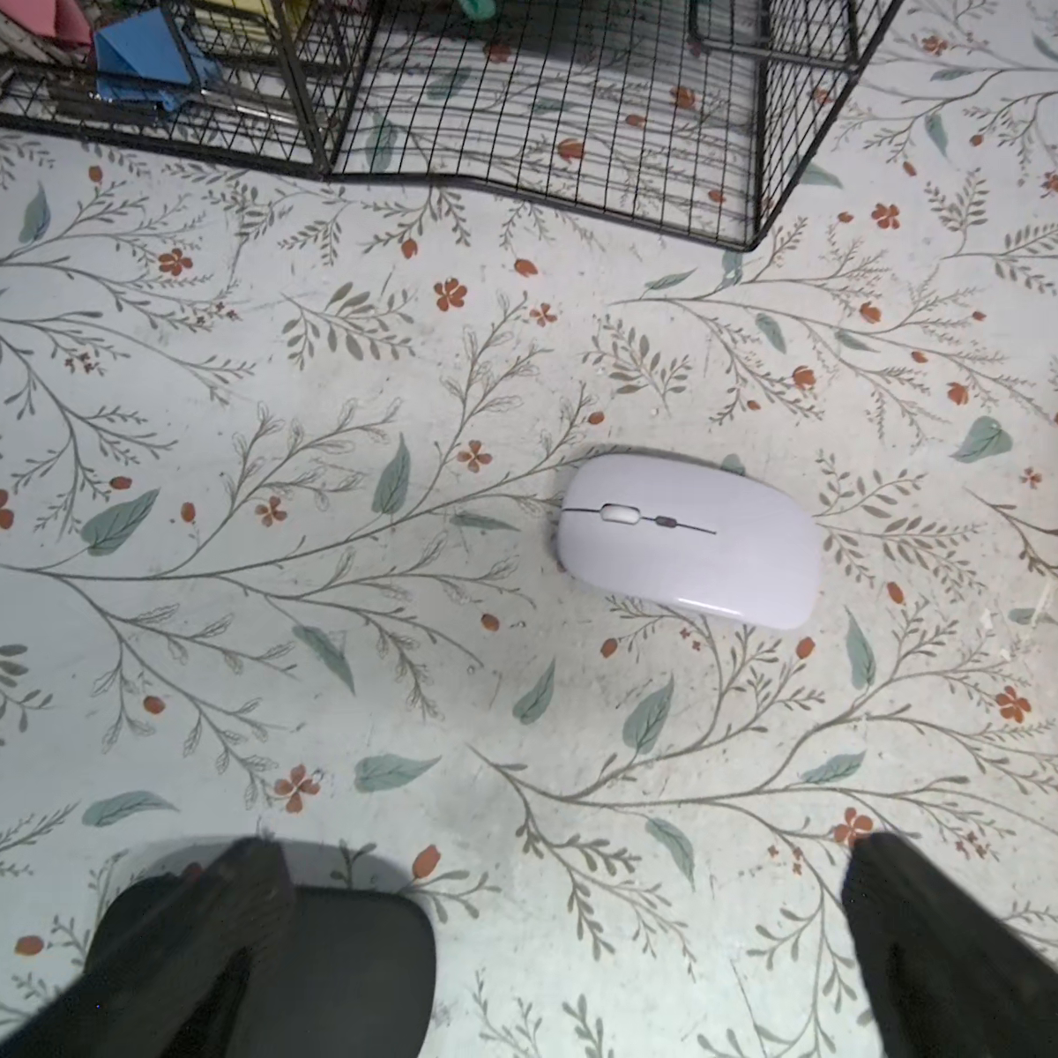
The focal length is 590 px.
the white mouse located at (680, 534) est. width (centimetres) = 6
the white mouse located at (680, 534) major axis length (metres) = 0.11
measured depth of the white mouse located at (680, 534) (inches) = 9
